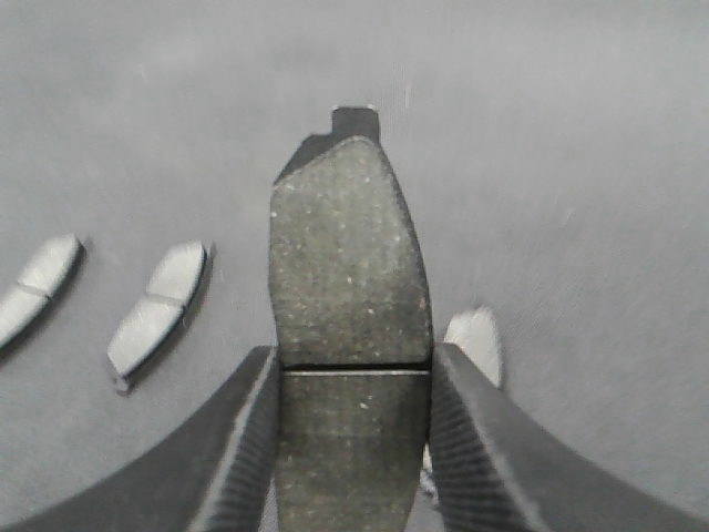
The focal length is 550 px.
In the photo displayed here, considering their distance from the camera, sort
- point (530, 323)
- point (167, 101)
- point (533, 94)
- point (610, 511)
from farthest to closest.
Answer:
point (167, 101) → point (533, 94) → point (530, 323) → point (610, 511)

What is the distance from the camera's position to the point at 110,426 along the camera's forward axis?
0.331m

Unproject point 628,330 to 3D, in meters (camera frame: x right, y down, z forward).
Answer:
(0.159, 0.048, 0.319)

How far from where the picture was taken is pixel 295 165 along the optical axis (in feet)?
0.384

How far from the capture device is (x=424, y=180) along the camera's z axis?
416mm

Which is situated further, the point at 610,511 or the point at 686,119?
the point at 686,119

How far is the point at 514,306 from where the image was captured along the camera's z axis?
0.339 metres

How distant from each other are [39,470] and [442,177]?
323mm

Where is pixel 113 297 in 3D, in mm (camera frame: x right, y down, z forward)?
(-169, 35, 390)

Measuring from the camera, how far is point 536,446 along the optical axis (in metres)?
0.079

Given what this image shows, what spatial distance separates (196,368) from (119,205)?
176 millimetres

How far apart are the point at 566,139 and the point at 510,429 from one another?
15.03 inches

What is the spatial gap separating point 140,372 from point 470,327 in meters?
0.208

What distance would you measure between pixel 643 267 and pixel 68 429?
14.38 inches

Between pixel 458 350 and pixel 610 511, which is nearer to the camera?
pixel 610 511

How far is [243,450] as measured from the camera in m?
0.084

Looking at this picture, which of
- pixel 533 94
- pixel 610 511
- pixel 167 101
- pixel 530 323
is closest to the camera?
pixel 610 511

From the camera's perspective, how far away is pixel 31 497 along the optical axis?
1.025ft

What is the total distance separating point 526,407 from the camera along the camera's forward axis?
0.301 meters

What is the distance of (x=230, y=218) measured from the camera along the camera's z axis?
1.378 ft

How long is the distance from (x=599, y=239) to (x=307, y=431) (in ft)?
0.983

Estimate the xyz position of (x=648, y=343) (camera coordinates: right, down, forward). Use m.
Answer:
(0.167, 0.054, 0.313)

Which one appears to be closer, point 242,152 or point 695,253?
point 695,253
